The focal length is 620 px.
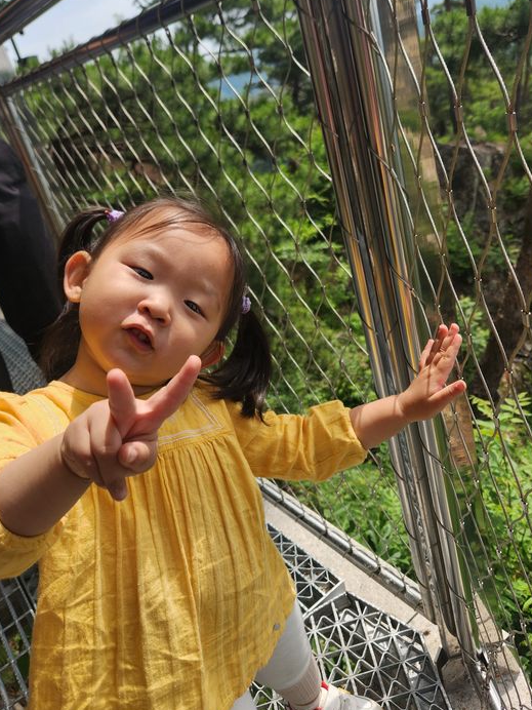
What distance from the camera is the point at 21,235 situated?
4.88ft

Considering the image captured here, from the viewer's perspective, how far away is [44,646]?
821 mm

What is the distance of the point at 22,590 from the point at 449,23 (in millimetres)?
6035

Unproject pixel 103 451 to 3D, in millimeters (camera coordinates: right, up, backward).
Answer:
(-154, -92, -595)

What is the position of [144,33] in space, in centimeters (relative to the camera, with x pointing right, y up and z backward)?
(-25, 67, -128)

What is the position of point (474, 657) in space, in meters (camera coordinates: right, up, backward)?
(0.40, -0.58, -1.22)

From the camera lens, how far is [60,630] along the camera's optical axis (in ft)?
2.67

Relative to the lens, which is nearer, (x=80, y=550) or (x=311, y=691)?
(x=80, y=550)

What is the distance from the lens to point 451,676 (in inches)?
50.2

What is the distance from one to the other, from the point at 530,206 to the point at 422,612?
3605 millimetres

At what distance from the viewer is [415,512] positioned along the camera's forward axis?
3.98 feet

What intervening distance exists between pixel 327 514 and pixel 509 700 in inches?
39.2

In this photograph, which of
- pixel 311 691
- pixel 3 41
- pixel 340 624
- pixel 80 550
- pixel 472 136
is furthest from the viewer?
pixel 472 136

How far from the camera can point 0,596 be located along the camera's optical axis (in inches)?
57.5

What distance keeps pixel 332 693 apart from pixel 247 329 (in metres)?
0.69

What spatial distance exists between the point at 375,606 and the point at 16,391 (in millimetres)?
1334

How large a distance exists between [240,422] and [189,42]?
3.88 meters

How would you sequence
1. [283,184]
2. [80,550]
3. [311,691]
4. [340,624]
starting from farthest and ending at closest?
[283,184] > [340,624] > [311,691] > [80,550]

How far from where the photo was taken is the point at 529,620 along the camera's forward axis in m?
1.57

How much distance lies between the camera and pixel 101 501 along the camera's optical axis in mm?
838

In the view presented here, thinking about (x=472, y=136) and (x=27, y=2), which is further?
(x=472, y=136)

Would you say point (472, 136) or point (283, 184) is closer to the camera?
point (283, 184)

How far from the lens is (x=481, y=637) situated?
125 centimetres
